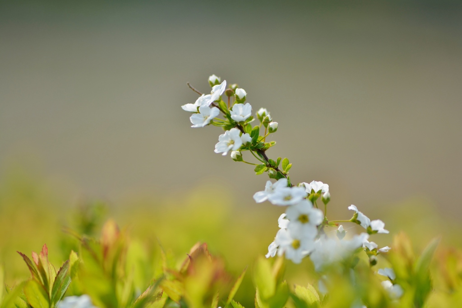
[request] Is the gap between the camera and the green leaf located at (60, 284) smaller than 20 cm?
[reply] yes
[request] 5.8 cm: is the green leaf with red edge located at (30, 266) farther than that from the camera?
[reply] yes
[request] Quick one: depth of the spot at pixel (350, 251)? In centimetres, please.
[reply] 10.6 cm
